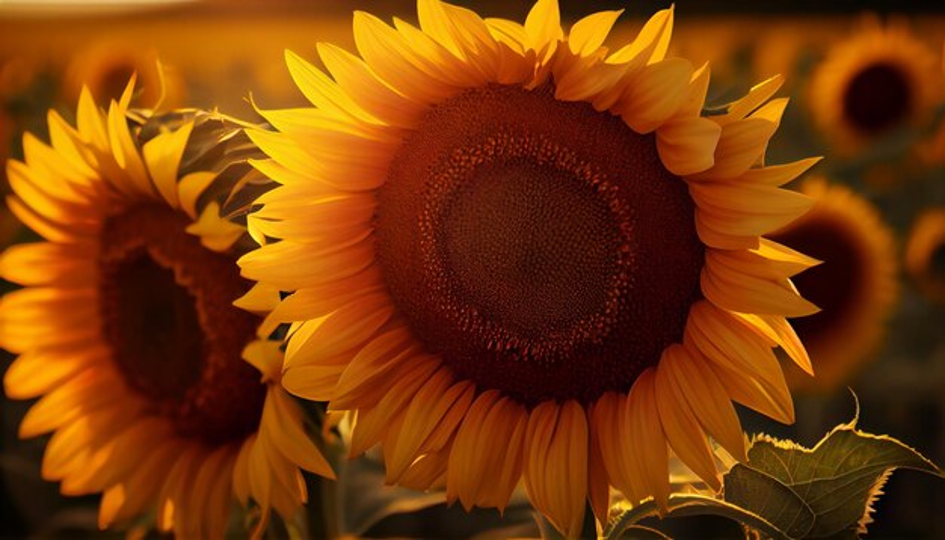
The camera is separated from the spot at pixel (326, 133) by 74.5 cm.
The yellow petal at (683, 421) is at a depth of 71.9 cm.
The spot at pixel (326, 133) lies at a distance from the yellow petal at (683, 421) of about 19.0 cm.
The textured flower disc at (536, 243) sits 72.8 cm from the camera.
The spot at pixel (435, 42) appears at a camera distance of 70.9 cm.
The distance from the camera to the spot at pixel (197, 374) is 82.3 cm.
